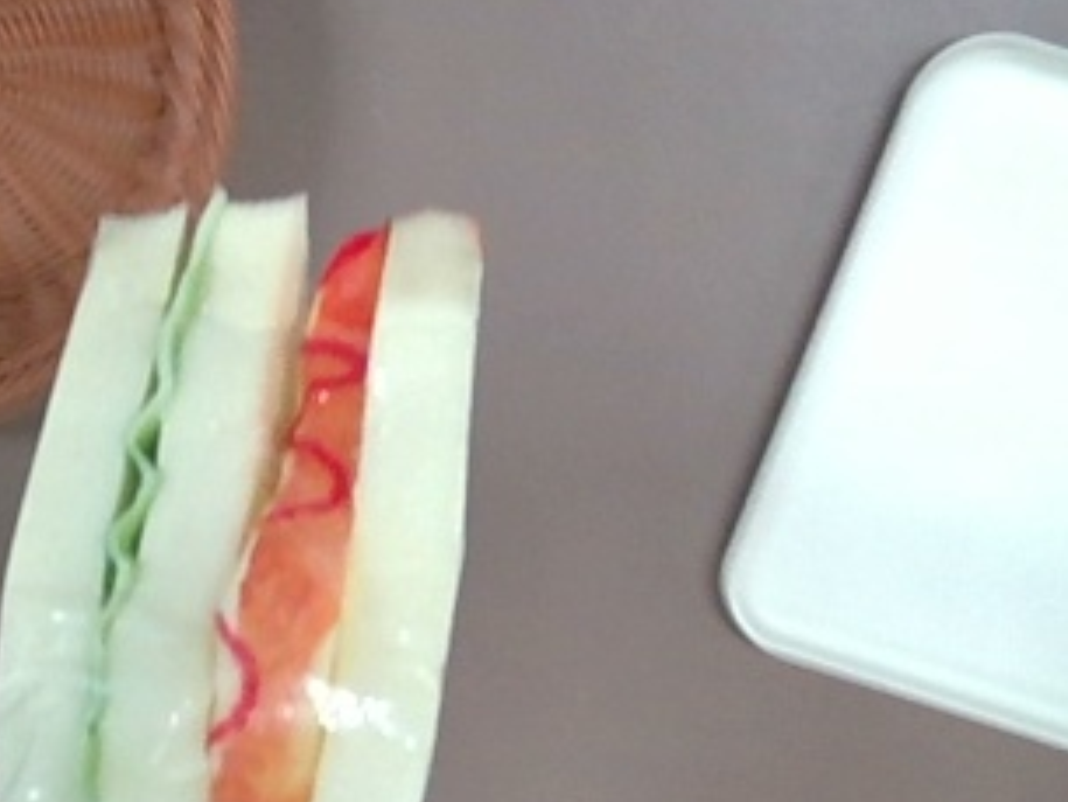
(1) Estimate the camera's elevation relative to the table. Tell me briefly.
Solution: The camera is 22.6 inches above the table.
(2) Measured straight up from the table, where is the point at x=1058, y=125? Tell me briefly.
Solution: Relative to the table, the height of the point at x=1058, y=125 is 0.0 inches.
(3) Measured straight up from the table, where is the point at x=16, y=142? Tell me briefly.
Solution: Measured up from the table, the point at x=16, y=142 is at 0.7 inches.
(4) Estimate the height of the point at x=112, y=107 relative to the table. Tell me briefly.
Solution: Relative to the table, the height of the point at x=112, y=107 is 0.7 inches.
